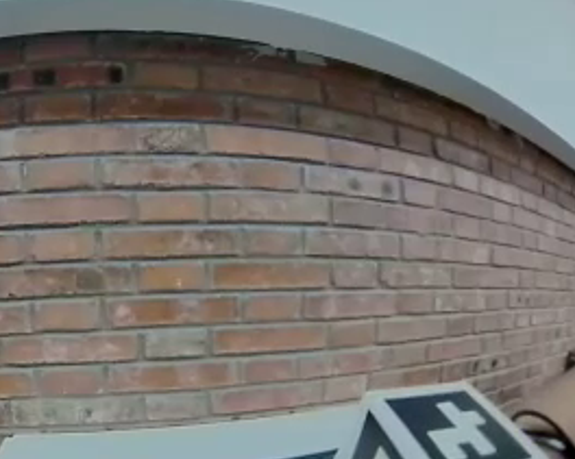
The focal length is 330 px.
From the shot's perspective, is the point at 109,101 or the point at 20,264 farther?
the point at 109,101

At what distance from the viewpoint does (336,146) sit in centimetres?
69.3

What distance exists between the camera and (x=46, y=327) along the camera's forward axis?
408 millimetres

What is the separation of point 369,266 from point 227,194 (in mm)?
327

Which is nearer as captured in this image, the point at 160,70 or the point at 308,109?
the point at 160,70

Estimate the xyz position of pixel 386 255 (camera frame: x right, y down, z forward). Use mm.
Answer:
(208, 49, 737)

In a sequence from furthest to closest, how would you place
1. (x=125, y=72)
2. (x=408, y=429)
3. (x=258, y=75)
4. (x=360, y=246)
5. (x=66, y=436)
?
(x=360, y=246)
(x=258, y=75)
(x=125, y=72)
(x=66, y=436)
(x=408, y=429)

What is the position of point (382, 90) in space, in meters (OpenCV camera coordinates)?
(0.214, -0.301, 0.768)

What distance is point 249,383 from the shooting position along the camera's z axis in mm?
571

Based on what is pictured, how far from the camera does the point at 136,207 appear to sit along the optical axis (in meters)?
0.50

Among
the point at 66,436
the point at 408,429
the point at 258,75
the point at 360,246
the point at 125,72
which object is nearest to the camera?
the point at 408,429

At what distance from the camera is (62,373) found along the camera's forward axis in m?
0.41

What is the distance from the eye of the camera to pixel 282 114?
64.2cm

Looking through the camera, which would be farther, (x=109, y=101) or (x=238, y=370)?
(x=238, y=370)

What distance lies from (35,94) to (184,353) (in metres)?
0.51

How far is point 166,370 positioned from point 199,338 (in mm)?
82

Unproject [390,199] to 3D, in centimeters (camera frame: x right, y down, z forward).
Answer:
(21.7, -6.7, 75.2)

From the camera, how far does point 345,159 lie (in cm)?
70.1

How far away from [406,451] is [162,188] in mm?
503

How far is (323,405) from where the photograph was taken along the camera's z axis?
649 millimetres

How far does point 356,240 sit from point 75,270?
529 millimetres

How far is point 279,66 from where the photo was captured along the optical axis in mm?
651

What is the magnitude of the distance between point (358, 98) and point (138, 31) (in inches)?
17.30
